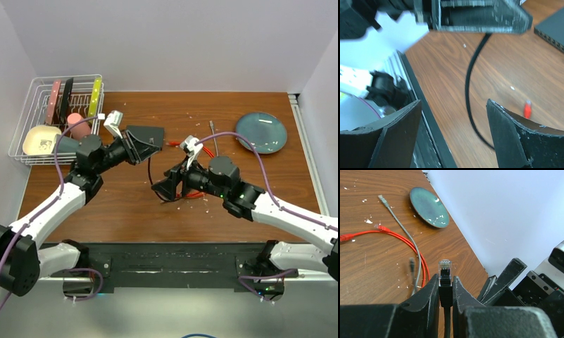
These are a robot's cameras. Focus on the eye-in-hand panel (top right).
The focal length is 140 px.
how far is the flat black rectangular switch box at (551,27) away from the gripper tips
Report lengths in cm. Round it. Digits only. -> 37
